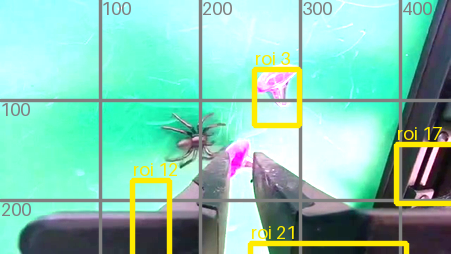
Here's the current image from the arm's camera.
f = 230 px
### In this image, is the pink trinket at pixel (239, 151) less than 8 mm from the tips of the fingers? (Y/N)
N

